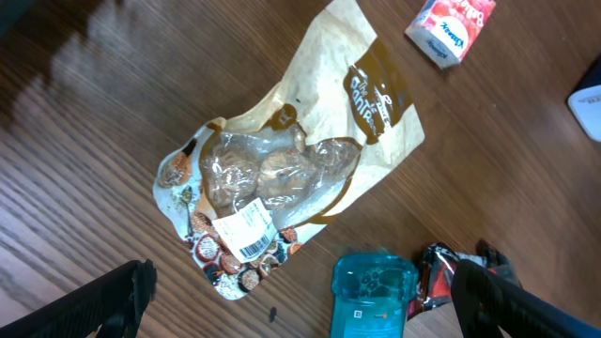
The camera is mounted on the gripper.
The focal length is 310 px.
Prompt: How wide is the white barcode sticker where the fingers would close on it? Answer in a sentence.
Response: The white barcode sticker is roughly 37 mm across.

